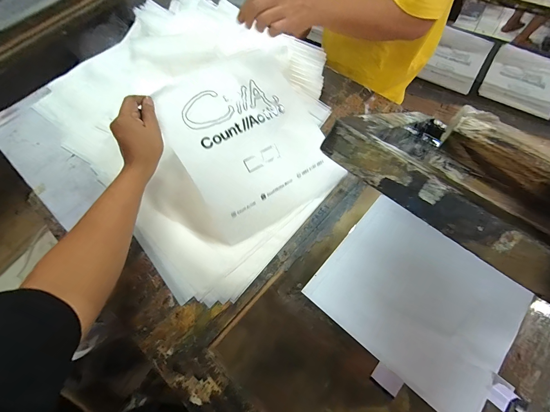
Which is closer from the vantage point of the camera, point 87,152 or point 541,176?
point 541,176

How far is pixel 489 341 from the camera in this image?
1.427 ft

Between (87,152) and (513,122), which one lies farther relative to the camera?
(513,122)

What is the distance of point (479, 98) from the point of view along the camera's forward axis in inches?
48.03

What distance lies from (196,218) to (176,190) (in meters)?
0.07

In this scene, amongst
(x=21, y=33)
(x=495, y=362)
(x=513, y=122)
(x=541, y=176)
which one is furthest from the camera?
(x=513, y=122)

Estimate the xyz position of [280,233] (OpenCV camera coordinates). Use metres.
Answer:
(0.011, 0.052, 0.524)

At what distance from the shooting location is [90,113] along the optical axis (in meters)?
0.66

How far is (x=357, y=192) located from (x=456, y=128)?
407mm

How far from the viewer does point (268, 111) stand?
0.54 metres

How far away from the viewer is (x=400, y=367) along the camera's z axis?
0.42 m

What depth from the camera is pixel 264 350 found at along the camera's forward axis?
0.93m

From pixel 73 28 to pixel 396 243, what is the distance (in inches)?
58.89

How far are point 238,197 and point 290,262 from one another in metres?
0.15

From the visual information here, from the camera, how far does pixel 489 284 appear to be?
0.47m

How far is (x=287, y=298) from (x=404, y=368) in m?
0.20

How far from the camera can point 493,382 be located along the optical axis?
40.8 centimetres

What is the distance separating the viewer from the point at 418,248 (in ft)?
1.70

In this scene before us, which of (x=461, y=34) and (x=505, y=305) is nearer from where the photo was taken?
(x=505, y=305)

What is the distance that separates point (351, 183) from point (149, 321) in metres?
0.46

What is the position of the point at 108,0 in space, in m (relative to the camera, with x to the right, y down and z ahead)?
(-0.758, -0.938, 1.253)

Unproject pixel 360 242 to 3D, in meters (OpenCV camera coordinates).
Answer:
(0.163, 0.070, 0.524)

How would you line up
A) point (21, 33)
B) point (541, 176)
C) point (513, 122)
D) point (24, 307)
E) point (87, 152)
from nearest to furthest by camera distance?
point (541, 176) → point (24, 307) → point (87, 152) → point (21, 33) → point (513, 122)
